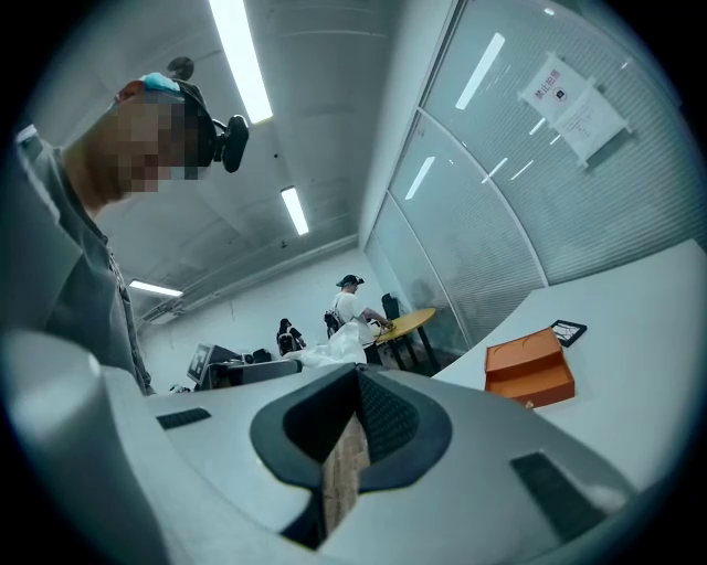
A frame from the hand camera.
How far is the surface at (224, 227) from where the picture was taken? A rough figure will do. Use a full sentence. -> The distance between the lens and the surface at (224, 227) is 2.9 m.
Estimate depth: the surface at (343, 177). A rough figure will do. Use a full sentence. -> The surface at (343, 177) is at a depth of 3.1 m.
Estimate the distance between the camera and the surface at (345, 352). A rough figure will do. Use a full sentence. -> The distance between the camera and the surface at (345, 352) comes out to 0.2 m.
